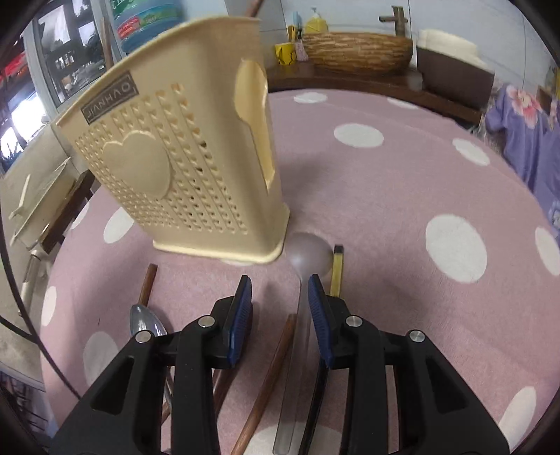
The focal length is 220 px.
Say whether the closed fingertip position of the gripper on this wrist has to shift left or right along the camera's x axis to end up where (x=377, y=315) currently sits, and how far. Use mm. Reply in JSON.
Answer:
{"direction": "right", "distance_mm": 62}

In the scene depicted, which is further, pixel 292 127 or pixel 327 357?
pixel 292 127

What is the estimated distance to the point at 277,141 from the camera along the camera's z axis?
0.906ft

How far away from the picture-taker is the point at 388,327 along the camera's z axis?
114 mm

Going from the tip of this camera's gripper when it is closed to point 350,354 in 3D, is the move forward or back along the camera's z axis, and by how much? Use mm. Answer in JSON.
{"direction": "back", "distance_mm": 65}

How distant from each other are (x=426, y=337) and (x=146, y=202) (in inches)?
7.00

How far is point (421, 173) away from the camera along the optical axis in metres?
0.195

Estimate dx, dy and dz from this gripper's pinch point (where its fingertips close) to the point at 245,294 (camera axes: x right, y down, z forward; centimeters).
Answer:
(-1.8, -0.2, -2.4)

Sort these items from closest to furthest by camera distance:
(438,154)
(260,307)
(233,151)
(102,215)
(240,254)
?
(233,151), (260,307), (240,254), (438,154), (102,215)

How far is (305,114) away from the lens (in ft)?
1.057

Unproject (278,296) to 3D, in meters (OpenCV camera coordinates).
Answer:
(-0.001, 0.048, 0.143)

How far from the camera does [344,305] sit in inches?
3.69

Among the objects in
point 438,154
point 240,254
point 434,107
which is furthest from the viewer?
point 434,107

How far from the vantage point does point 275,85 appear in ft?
1.895

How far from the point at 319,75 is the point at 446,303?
0.647 metres

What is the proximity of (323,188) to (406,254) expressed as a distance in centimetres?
9.9

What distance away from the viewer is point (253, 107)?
0.094 metres

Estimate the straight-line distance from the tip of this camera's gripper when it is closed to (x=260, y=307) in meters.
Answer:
0.026

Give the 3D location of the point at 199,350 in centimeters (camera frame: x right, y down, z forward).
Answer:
(-2.7, 4.2, 6.1)

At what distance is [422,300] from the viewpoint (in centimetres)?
11.9

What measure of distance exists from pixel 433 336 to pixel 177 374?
0.145 m

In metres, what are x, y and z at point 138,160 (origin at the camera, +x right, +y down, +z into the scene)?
(-0.077, -0.036, 0.095)

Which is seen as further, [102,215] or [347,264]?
[102,215]

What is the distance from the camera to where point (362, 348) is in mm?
62

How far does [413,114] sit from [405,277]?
1.039 ft

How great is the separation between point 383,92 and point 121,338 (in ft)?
2.240

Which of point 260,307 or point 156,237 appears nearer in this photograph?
point 260,307
